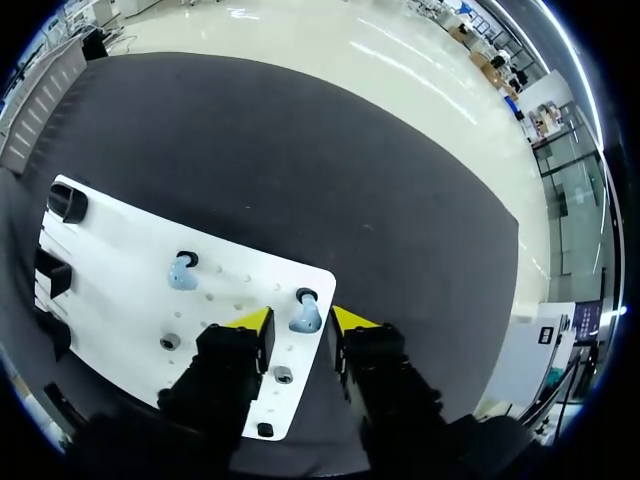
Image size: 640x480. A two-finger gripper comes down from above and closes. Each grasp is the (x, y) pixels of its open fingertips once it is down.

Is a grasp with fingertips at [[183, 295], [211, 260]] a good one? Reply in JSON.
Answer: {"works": true}

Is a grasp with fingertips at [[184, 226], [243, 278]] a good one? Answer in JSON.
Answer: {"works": false, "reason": "misses"}

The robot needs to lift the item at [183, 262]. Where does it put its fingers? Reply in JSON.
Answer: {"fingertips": [[166, 275], [217, 264]]}

